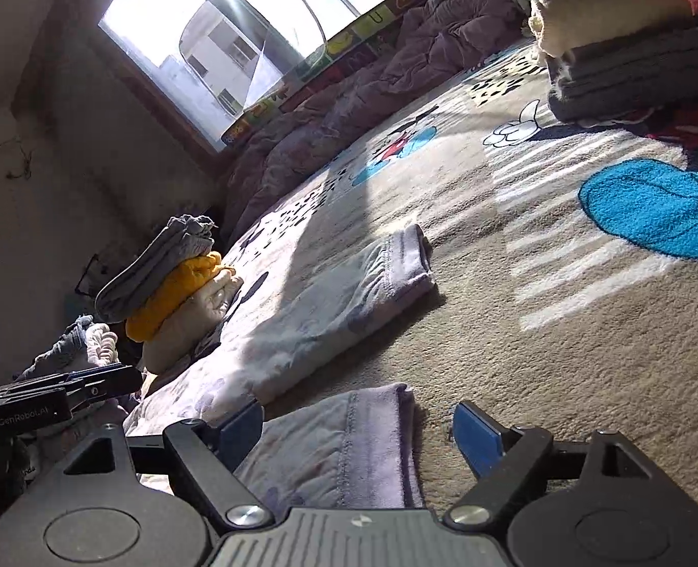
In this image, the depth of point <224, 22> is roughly 1.50 m.
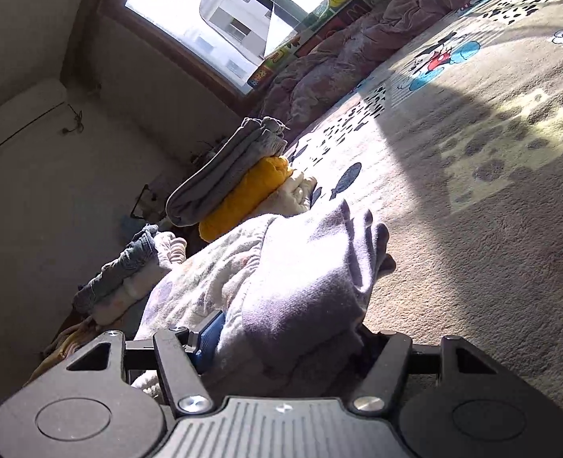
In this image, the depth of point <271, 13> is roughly 1.40 m.
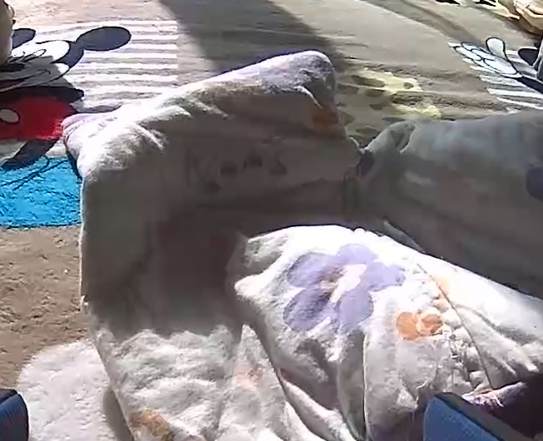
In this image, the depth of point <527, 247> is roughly 0.31 m.
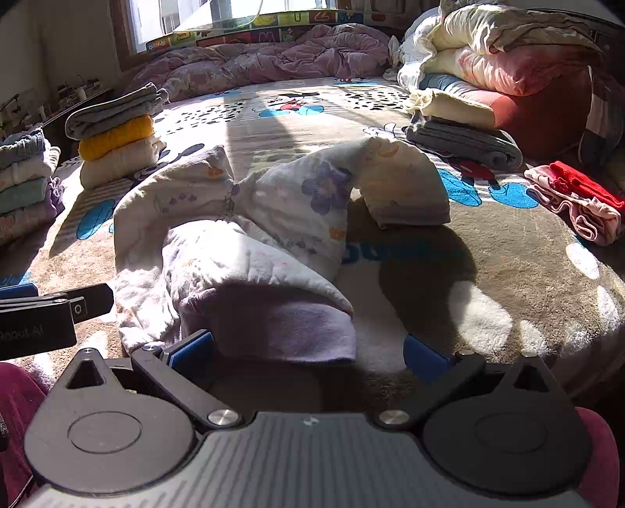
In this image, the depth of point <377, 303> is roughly 0.26 m.
